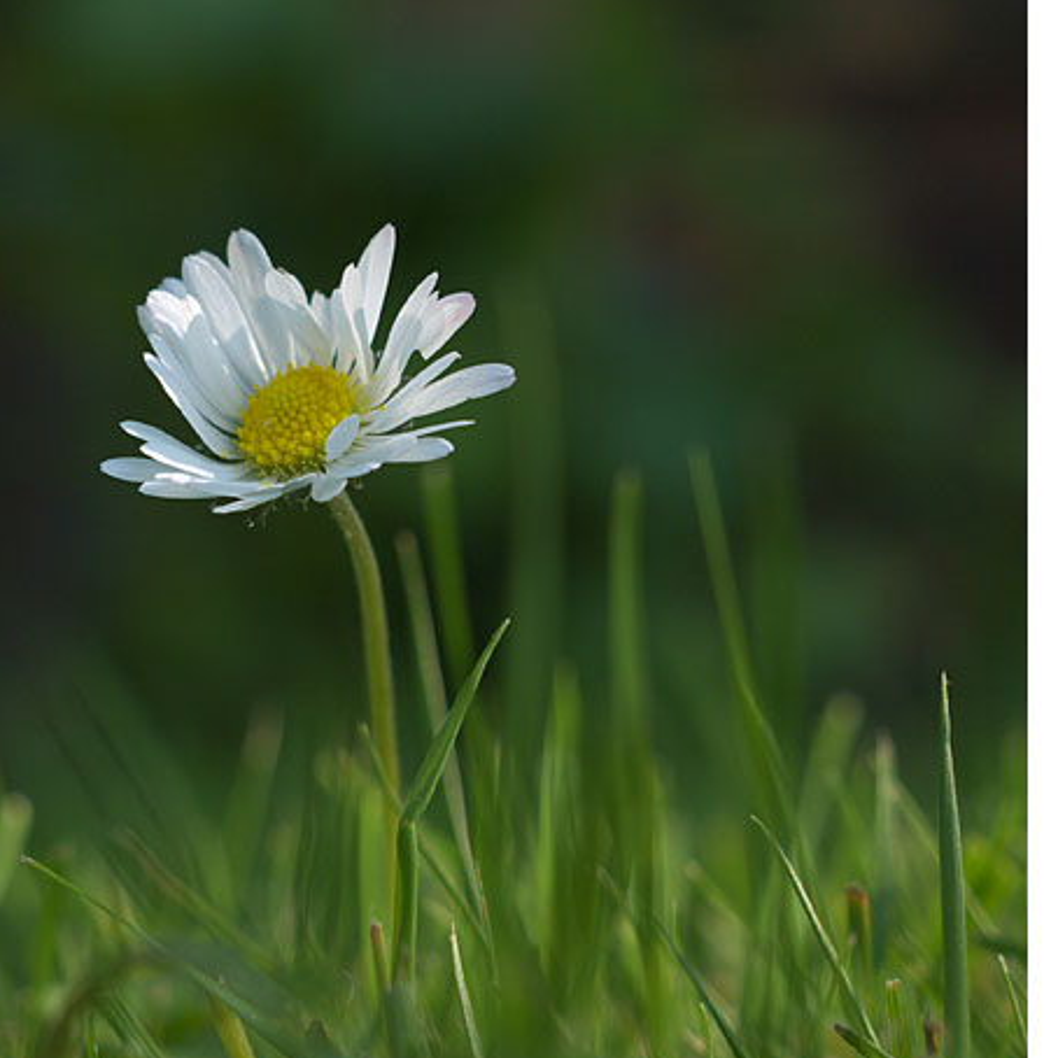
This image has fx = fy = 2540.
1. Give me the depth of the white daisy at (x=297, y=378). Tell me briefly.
The camera sees the white daisy at (x=297, y=378) at a depth of 5.9 inches.
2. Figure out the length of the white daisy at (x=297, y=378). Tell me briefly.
At its longest, the white daisy at (x=297, y=378) measures roughly 0.9 inches.
